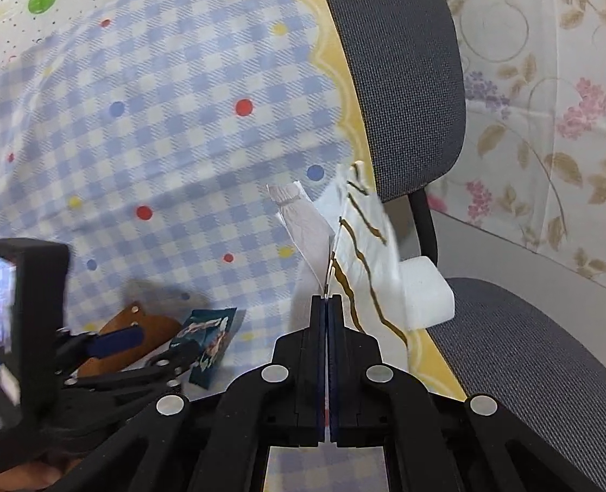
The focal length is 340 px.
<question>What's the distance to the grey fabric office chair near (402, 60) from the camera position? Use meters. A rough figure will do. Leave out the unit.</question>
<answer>0.25</answer>
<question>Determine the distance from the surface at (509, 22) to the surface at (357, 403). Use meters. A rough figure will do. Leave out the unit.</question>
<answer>0.40</answer>
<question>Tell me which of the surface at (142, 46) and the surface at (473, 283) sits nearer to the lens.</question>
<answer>surface at (142, 46)</answer>
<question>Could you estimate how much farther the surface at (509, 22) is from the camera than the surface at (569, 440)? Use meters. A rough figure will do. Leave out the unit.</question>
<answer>0.12</answer>
